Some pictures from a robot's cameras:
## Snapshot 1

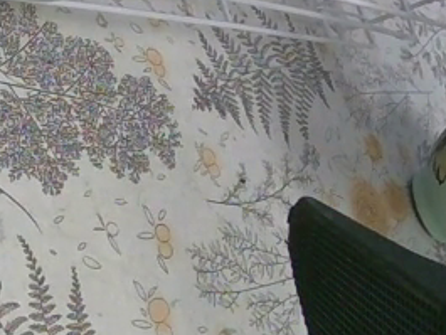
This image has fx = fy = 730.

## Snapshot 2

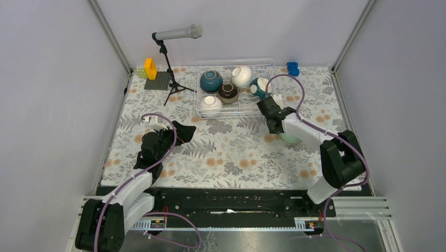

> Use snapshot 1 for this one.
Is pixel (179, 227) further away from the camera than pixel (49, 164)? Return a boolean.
True
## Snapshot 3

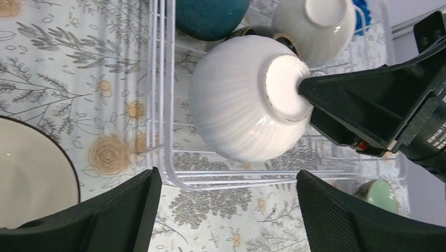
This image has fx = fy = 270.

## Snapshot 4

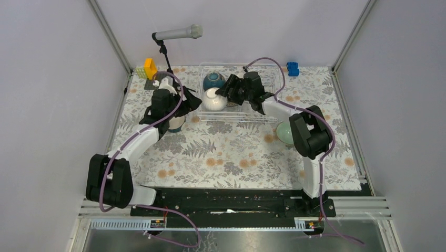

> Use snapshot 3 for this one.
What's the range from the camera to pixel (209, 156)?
337 mm.
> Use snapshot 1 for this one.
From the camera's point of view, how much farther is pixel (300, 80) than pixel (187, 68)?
90 mm.
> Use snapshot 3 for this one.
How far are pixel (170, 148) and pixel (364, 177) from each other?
496 mm.
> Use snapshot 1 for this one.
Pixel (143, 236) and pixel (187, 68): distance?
109 mm.
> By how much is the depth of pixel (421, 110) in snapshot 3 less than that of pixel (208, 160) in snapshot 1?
191 mm.
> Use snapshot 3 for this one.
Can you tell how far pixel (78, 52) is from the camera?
269 mm.
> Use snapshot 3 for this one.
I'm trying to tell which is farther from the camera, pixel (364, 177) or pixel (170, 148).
Pixel (364, 177).
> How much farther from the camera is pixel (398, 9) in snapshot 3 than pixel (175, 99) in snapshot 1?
305 mm.
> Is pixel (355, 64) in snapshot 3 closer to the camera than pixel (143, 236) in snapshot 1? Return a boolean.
False
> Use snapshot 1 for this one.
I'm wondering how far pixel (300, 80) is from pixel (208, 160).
129 mm.
